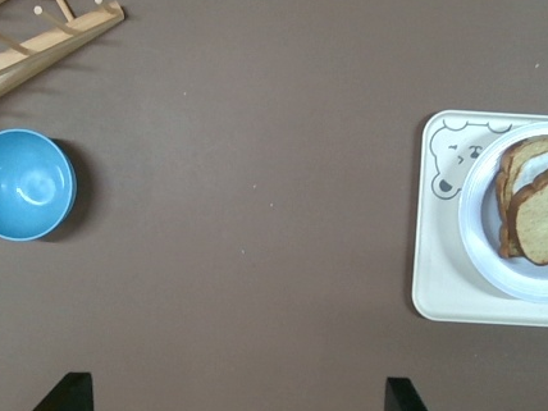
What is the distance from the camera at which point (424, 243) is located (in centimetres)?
63.7

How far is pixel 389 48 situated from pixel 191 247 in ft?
1.192

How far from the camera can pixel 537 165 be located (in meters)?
0.585

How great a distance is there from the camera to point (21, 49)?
23.70 inches

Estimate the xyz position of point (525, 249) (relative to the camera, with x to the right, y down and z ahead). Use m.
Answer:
(0.291, 0.050, 0.571)

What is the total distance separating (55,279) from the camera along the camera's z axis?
0.655 meters

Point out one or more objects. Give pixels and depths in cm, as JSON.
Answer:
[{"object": "plate", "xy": [480, 223], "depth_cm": 62.3}]

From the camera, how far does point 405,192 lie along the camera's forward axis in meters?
0.641

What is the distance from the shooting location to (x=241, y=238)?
25.47 inches

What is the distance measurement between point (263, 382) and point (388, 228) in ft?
0.852

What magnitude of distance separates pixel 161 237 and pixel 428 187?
0.351 meters

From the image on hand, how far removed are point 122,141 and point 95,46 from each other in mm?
130

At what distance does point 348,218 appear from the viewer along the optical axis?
0.643 meters

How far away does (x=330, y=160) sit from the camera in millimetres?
643

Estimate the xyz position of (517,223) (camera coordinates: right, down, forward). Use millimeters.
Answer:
(277, 20, 562)
